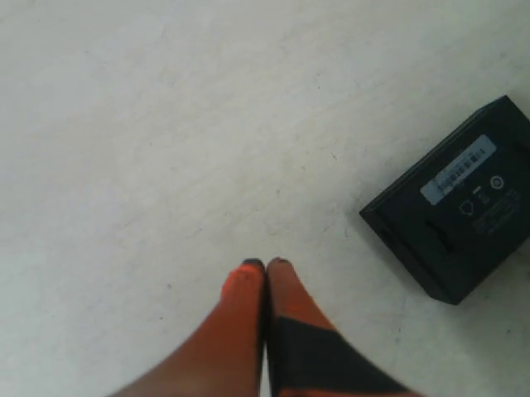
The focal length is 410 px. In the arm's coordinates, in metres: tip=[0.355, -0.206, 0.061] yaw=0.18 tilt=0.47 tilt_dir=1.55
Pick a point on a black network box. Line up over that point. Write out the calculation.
Black network box: at (453, 217)
Spot straight below the gripper: (252, 265)
Gap right in the image ≈ 0.081 m
Gap up in the image ≈ 0.021 m
Image right, in the arm's axes = (cos(yaw), sin(yaw)) = (cos(0.18), sin(0.18)) = (0.984, 0.179)
Image up, in the arm's axes = (-sin(yaw), cos(yaw)) = (-0.179, 0.984)
Move = gap right × image right + gap up × image up = 0.081 × (0.984, 0.179) + 0.021 × (-0.179, 0.984) = (0.076, 0.035) m
Target = tip + move = (0.355, -0.206) + (0.076, 0.035) = (0.431, -0.171) m
Distance to move = √(0.076² + 0.035²) = 0.084 m
Lined up before the move (within 0.02 m)? 0.084 ≥ 0.02, so no
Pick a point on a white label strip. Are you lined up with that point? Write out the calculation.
White label strip: at (483, 148)
Spot straight below the gripper: (252, 265)
Gap right in the image ≈ 0.097 m
Gap up in the image ≈ 0.051 m
Image right, in the arm's axes = (cos(yaw), sin(yaw)) = (cos(0.18), sin(0.18)) = (0.984, 0.179)
Image up, in the arm's axes = (-sin(yaw), cos(yaw)) = (-0.179, 0.984)
Move = gap right × image right + gap up × image up = 0.097 × (0.984, 0.179) + 0.051 × (-0.179, 0.984) = (0.086, 0.068) m
Target = tip + move = (0.355, -0.206) + (0.086, 0.068) = (0.441, -0.138) m
Distance to move = √(0.086² + 0.068²) = 0.110 m
Lined up (within 0.02 m)? 0.110 ≥ 0.02, so no
